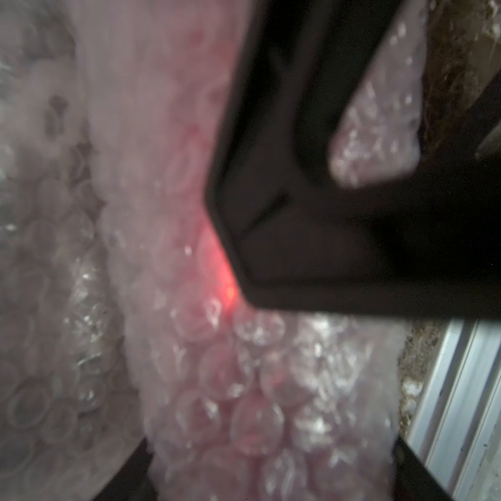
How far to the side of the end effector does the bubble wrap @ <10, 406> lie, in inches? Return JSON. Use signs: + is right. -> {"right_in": -3.5}
